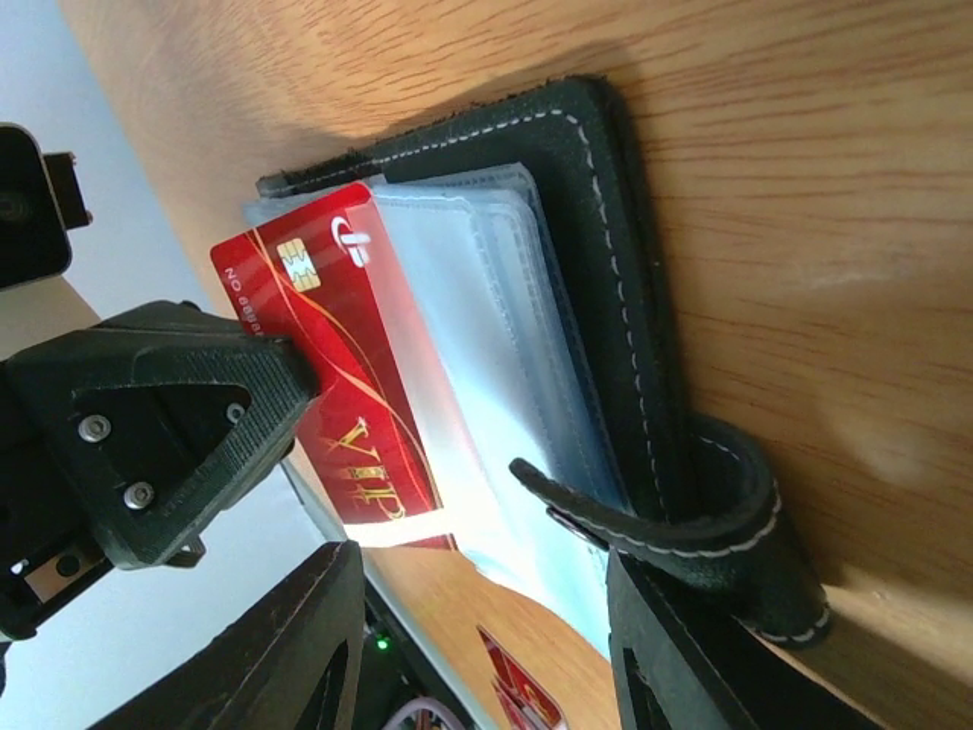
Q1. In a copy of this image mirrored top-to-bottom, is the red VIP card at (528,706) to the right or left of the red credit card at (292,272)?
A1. right

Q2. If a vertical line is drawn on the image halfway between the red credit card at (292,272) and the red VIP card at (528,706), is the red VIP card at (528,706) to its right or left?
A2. right

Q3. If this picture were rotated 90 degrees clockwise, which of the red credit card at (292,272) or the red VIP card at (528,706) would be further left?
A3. the red VIP card

